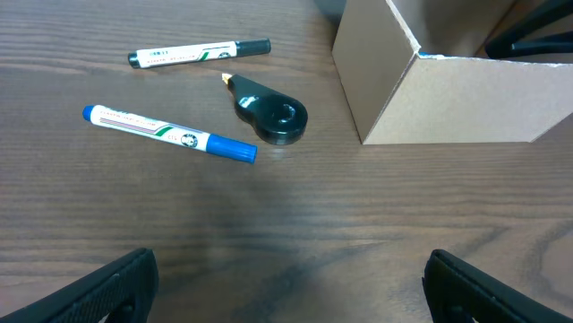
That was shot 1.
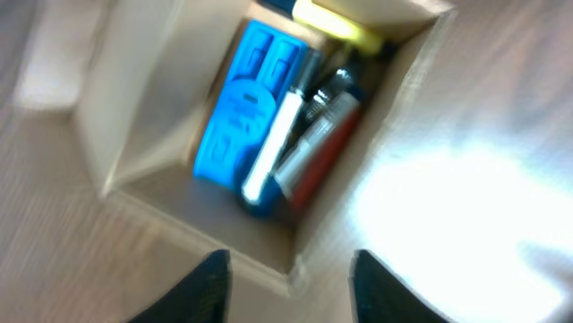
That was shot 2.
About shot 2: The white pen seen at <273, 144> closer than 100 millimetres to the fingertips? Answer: no
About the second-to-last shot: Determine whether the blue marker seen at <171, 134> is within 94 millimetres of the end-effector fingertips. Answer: no
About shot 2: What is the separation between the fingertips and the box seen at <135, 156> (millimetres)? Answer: 165 millimetres from the fingertips.
